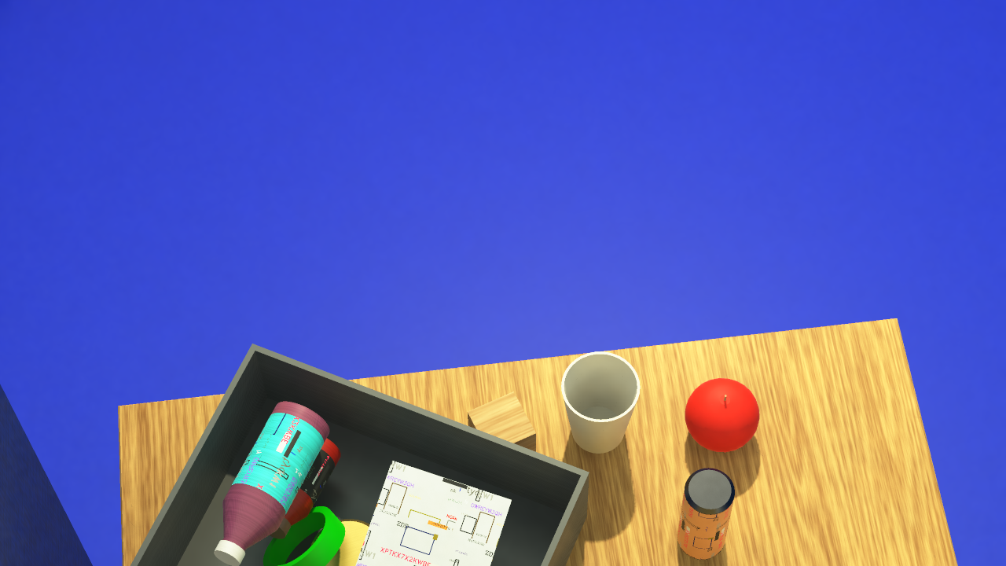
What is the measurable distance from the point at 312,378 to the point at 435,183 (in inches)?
50.32

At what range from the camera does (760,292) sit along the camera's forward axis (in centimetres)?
336.7

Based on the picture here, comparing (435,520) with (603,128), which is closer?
(435,520)

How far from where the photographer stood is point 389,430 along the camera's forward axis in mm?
2271

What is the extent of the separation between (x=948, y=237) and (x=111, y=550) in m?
1.463

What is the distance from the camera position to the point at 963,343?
331.4cm

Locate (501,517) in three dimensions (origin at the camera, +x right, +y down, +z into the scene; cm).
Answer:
(-0.1, 24.8, 214.7)

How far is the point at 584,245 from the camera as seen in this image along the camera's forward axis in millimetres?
3416

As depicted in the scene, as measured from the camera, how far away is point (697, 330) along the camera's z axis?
333.3cm

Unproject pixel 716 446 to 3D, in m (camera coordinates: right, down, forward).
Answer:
(0.237, 0.181, 2.257)

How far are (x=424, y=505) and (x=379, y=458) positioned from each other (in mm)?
166

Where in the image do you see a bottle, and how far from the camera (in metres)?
[269, 478], 2.127 metres

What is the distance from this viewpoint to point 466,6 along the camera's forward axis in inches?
144.34

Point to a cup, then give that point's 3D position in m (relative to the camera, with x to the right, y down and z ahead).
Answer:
(600, 398), at (0.110, 0.132, 2.313)

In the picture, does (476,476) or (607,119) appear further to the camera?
(607,119)

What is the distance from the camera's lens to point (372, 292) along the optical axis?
3.377 meters

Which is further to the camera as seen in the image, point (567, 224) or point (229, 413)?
point (567, 224)

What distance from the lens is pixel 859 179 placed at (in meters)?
3.473

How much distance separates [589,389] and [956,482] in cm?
110.5
